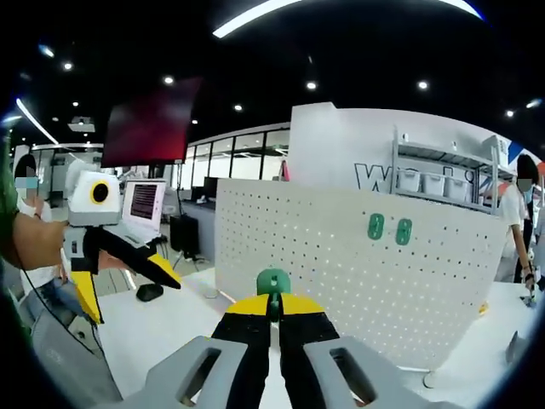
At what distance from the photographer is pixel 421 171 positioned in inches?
74.21

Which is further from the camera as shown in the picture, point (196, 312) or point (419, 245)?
point (196, 312)

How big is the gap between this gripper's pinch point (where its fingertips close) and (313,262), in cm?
22.9

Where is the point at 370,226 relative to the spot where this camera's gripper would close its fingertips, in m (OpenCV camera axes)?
(0.150, -0.029, 0.149)

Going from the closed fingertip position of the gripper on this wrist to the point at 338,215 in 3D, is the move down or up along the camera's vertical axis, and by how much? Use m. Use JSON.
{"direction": "up", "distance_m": 0.048}

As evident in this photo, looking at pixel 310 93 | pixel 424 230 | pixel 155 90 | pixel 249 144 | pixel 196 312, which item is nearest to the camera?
pixel 424 230

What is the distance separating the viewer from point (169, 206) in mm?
4272

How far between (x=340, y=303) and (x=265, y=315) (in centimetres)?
30.0

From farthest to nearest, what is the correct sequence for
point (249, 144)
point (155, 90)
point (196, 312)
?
point (249, 144)
point (155, 90)
point (196, 312)

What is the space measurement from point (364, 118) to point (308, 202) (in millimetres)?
2749

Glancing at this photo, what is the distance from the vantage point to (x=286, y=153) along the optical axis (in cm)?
366.0

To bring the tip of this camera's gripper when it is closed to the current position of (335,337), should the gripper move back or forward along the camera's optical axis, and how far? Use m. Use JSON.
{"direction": "back", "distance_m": 0.070}

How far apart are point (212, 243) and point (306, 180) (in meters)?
1.681

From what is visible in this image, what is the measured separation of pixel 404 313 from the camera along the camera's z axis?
23.2 cm

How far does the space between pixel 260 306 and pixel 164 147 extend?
668 millimetres

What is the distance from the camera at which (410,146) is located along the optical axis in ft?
5.107

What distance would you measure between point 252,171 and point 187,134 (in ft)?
12.392

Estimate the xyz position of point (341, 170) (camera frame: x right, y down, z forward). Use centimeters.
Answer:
(100.3, -61.2, 258.2)

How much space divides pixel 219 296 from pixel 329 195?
45.8 centimetres

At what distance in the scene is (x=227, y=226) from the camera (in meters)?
0.486

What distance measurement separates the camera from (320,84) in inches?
92.87

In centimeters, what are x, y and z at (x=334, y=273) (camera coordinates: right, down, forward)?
(11.2, 11.9, 31.8)

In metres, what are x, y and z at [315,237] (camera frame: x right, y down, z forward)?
(0.077, 0.051, 0.338)

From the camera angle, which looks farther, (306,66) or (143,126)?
(306,66)

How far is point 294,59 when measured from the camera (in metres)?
1.880

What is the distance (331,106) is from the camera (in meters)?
2.470

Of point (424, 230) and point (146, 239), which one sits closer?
point (424, 230)
